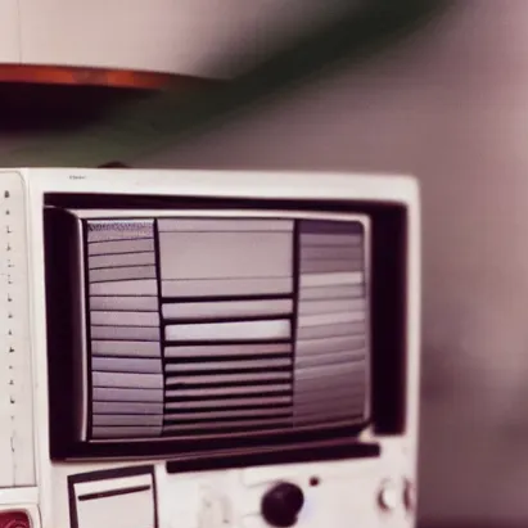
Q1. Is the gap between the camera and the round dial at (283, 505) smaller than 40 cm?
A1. no

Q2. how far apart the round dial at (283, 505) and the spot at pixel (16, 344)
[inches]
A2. Around 6.9 in.

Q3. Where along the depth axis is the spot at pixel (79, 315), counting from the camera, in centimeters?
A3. About 86.7 cm.

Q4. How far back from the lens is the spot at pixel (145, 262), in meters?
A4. It's 0.881 m away.

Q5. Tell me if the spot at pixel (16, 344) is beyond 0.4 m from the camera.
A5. yes

